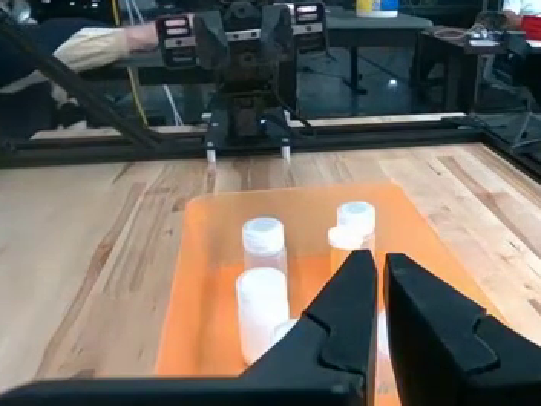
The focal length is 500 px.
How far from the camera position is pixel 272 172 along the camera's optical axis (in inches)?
26.67

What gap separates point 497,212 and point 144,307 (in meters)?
0.376

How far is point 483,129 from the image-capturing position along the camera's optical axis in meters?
0.757

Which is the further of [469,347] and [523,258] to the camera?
[523,258]

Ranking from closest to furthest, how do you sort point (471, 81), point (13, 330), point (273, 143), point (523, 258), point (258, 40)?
point (13, 330), point (523, 258), point (258, 40), point (273, 143), point (471, 81)

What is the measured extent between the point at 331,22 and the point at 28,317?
40.48 inches

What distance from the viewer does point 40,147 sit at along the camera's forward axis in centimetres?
76.4

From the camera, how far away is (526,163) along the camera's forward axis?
63.9 centimetres

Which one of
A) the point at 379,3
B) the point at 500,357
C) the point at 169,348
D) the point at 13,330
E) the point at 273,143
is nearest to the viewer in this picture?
the point at 500,357

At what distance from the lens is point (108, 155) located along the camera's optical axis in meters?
0.740

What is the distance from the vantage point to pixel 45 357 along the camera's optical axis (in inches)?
14.51

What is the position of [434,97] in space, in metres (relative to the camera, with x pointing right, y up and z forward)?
(1.080, 0.695, 3.128)

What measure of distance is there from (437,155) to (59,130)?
0.590 meters

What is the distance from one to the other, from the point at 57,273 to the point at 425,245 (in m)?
0.322

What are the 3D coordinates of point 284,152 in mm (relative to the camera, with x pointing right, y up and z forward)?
(23, 75, 731)

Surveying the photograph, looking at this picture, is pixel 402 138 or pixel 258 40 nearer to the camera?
pixel 258 40

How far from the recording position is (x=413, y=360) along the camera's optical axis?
0.078 metres

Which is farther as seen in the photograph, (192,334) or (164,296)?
(164,296)

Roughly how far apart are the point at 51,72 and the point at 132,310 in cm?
43.7

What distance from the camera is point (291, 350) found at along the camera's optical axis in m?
0.065

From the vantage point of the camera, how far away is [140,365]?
354 mm

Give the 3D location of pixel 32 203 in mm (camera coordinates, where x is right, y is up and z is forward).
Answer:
(-272, 1, 617)

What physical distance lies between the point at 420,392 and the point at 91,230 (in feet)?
1.689
